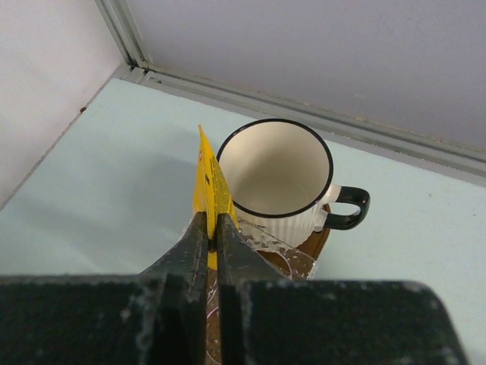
In camera coordinates, the white ribbed ceramic mug has a depth of 29.6cm.
The real-world width of the white ribbed ceramic mug is close to 11.3cm.
